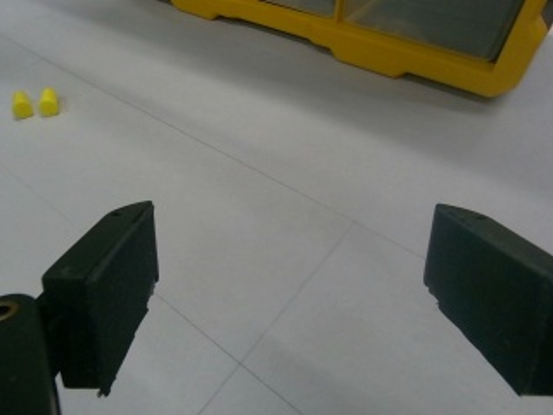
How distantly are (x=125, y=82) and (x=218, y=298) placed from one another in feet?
0.688

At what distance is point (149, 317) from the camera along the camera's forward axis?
16.8cm

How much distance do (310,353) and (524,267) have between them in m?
0.105

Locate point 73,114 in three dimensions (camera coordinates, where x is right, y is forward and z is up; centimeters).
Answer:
(-14.8, 26.5, 6.7)

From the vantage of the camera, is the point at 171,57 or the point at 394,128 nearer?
the point at 394,128

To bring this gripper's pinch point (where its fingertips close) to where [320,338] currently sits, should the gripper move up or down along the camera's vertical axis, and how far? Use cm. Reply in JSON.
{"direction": "down", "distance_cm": 5.0}

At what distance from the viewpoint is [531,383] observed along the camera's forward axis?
0.236 feet

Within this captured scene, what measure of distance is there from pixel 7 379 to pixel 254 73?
28.8 centimetres

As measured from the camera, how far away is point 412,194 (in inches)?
8.60

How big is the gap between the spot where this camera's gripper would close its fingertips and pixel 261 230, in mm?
88

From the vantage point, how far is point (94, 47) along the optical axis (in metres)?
0.332

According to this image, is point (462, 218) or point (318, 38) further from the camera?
point (318, 38)

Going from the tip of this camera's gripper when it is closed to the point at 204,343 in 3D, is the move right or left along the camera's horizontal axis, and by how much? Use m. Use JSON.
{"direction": "left", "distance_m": 0.034}

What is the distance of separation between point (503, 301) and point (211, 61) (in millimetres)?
296

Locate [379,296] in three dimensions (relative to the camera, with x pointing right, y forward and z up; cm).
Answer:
(4.7, 17.7, -4.1)

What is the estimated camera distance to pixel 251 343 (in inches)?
6.35

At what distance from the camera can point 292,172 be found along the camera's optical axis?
0.752 feet

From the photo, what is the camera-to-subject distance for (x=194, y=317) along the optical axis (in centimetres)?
16.8

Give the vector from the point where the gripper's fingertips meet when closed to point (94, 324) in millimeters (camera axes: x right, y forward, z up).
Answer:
(-35, -48, -14)

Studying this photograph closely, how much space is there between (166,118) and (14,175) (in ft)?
0.338

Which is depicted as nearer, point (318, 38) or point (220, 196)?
point (220, 196)

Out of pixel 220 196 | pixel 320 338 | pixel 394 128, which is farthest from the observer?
pixel 394 128

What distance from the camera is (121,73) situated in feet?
0.994

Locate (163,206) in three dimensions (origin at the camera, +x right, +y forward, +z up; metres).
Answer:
(-0.064, 0.210, 0.000)

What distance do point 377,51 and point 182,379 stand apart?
0.844 ft

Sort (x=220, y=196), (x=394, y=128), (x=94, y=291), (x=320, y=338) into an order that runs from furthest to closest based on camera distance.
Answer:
(x=394, y=128), (x=220, y=196), (x=320, y=338), (x=94, y=291)

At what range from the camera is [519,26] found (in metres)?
0.229
